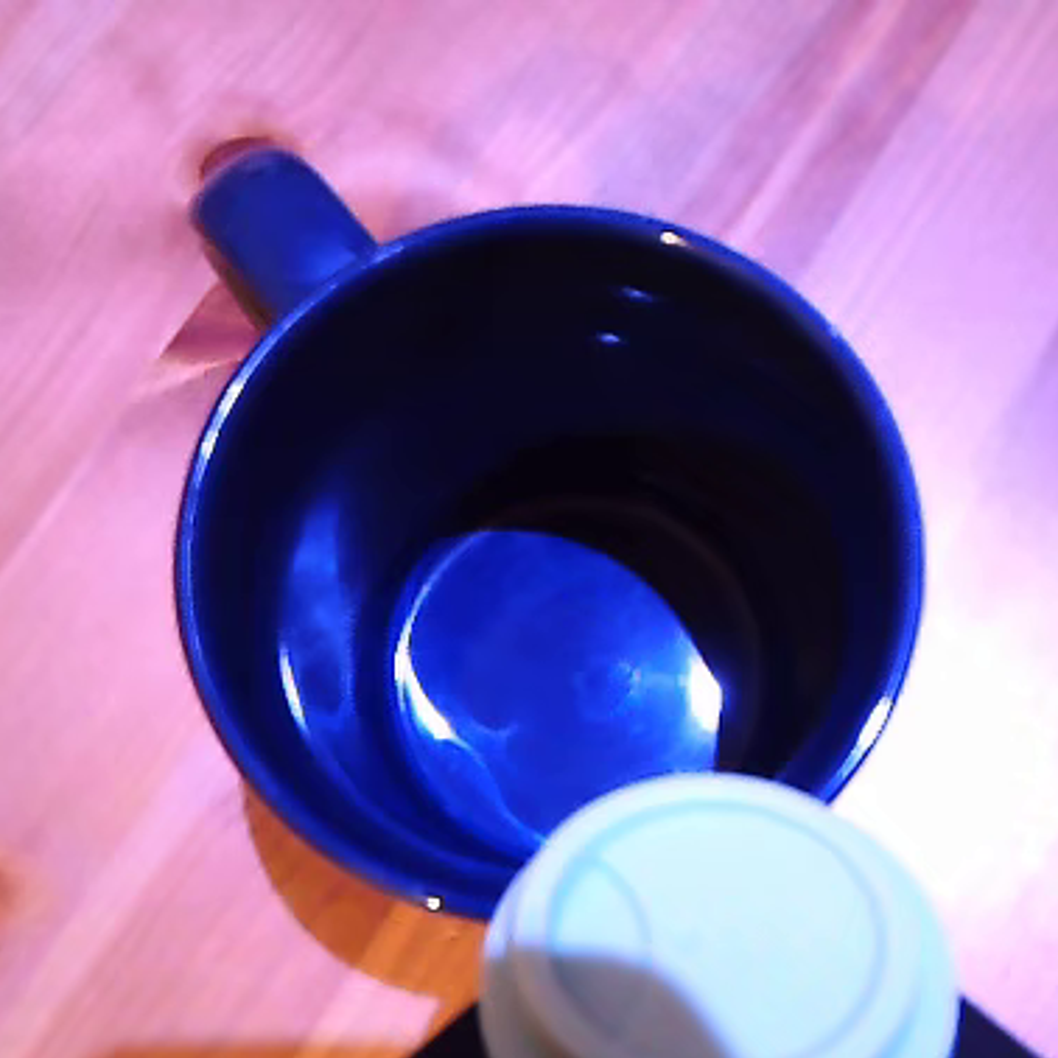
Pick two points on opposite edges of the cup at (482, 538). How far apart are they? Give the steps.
Actual size: about 8.0 cm
Opposite edges: (179, 522), (922, 563)
Size in pixels = sqrt((922 - 179)^2 + (563 - 522)^2) = 744 px
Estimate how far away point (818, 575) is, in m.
0.17
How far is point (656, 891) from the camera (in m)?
0.09
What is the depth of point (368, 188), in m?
0.24
